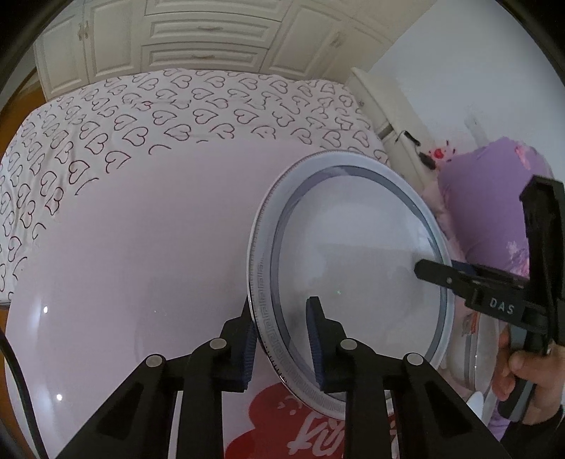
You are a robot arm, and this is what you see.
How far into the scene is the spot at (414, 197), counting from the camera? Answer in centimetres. approx. 20.6 cm
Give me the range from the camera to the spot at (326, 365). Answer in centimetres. approx. 6.9 cm
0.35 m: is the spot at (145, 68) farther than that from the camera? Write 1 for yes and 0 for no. 1
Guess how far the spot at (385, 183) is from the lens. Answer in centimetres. approx. 19.1 cm
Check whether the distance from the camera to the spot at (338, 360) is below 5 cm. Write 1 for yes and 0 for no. 0
